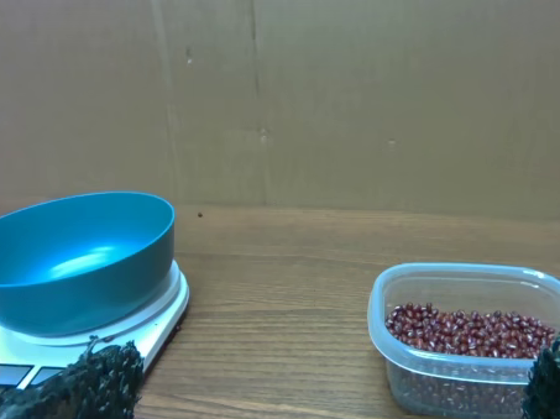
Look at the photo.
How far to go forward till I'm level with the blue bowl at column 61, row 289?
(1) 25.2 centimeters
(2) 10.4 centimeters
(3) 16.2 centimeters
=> 3
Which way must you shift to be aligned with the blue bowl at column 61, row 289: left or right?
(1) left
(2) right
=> 1
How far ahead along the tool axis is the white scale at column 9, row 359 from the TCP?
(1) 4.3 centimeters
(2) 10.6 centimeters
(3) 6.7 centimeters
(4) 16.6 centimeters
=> 4
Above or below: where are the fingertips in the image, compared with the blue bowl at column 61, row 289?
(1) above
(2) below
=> 2
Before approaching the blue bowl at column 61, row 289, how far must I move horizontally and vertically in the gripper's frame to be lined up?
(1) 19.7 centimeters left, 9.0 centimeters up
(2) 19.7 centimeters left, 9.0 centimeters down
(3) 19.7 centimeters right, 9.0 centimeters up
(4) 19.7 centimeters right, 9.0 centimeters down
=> 2
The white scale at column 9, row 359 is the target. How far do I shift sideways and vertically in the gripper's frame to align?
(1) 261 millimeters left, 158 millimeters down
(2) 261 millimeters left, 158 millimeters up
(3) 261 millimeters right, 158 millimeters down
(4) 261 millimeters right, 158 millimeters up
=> 1
